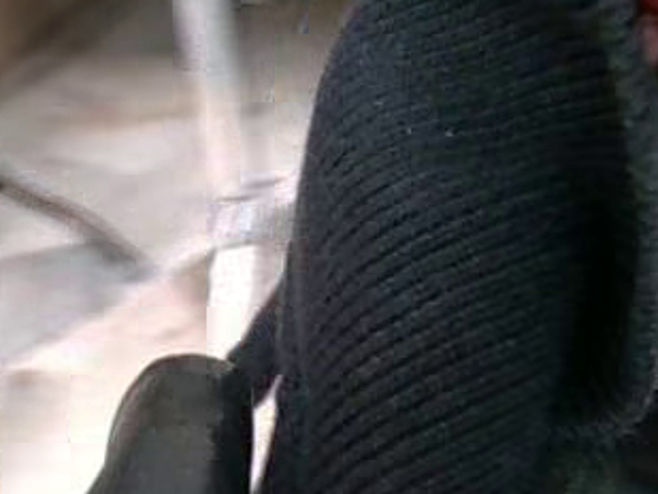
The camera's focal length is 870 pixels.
Prompt: Find the distance between the spot at pixel (126, 324) and the camera. (in centimeters)
Response: 101.8

Prompt: Compute the depth of the spot at pixel (450, 297) in camera coordinates. (in centimeters)
Response: 6.3

Prompt: The spot at pixel (292, 484) — depth, in centimeters?
Response: 6.5

Prompt: Which would the camera see as farther away: the spot at pixel (582, 337) or the spot at pixel (111, 288)?
Response: spot at pixel (111, 288)

Prompt: What distance is the spot at pixel (578, 84) from the camera at, in centimeters?
Response: 6.5

Prompt: What's the depth to the spot at pixel (352, 152), in centimeters?
Response: 6.8

